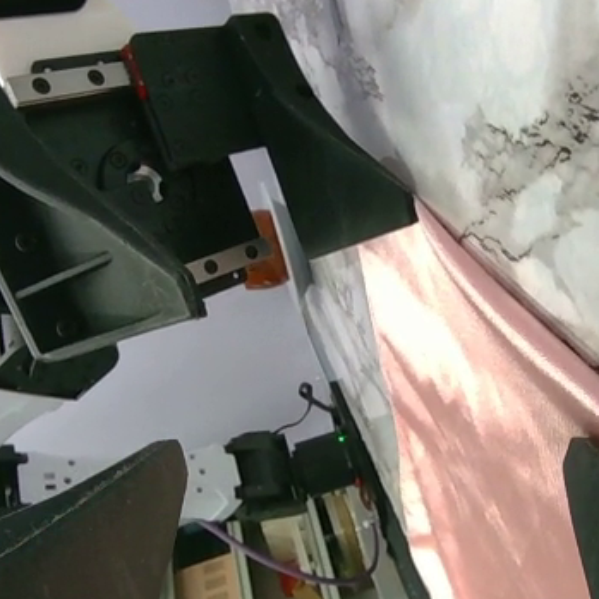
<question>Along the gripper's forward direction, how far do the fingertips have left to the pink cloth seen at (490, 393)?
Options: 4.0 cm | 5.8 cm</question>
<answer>4.0 cm</answer>
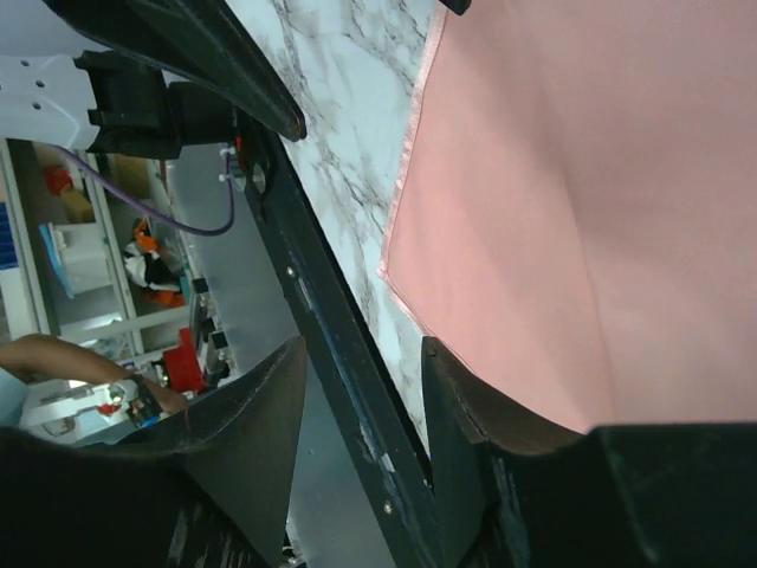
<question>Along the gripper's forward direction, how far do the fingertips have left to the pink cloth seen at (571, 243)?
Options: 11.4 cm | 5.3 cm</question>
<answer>5.3 cm</answer>
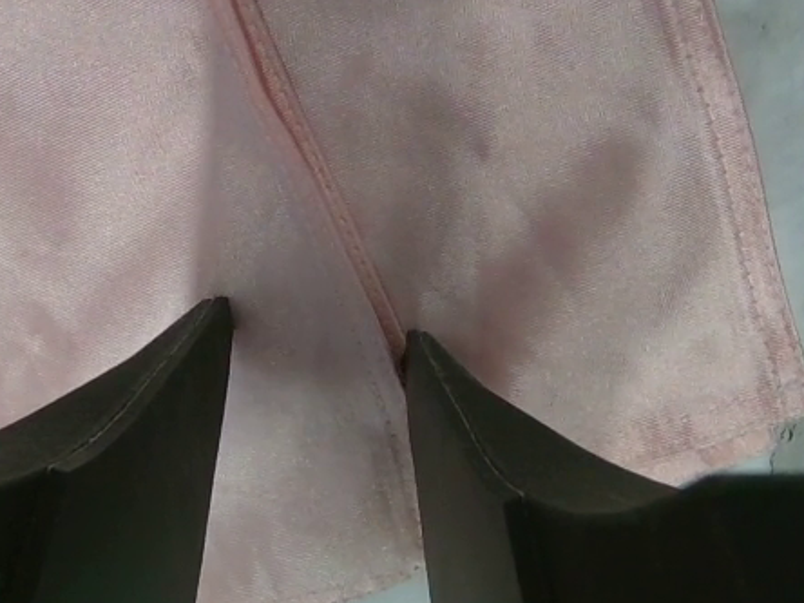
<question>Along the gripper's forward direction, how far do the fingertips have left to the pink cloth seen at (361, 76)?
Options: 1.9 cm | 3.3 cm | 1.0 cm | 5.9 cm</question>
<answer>3.3 cm</answer>
